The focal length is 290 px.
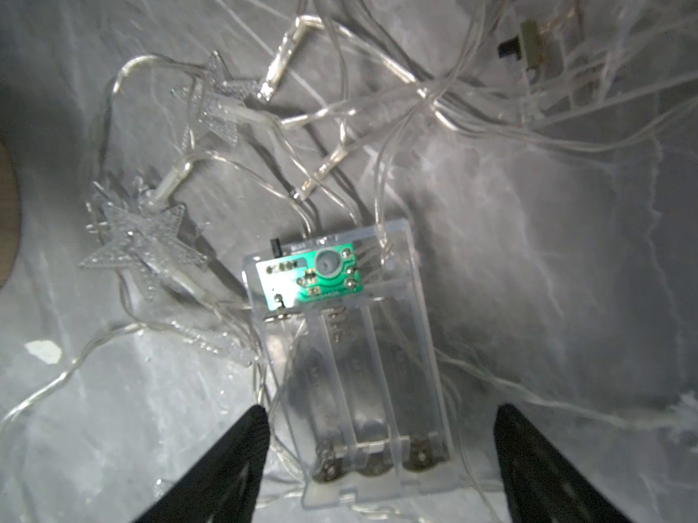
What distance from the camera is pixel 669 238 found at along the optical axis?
8.7cm

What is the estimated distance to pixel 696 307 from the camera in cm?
8.8

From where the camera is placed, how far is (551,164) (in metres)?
0.089

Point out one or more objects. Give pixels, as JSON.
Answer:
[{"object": "transparent-wired string light", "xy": [146, 252]}, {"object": "clear plastic battery box", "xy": [349, 362]}]

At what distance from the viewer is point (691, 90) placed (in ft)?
0.265

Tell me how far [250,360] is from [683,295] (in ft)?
0.489

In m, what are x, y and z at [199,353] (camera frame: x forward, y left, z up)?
(0.111, 0.053, -0.031)

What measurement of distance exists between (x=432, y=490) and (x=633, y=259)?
0.102 metres

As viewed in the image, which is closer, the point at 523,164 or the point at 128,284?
the point at 523,164

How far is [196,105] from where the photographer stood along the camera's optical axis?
0.100 m

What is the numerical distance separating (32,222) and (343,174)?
0.362 feet

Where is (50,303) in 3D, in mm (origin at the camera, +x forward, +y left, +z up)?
(115, 106, -14)

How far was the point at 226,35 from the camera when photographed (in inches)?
3.78

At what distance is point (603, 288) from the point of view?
0.091 m

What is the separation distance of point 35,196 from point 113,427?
8.2cm

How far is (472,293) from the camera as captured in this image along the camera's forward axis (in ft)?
0.317
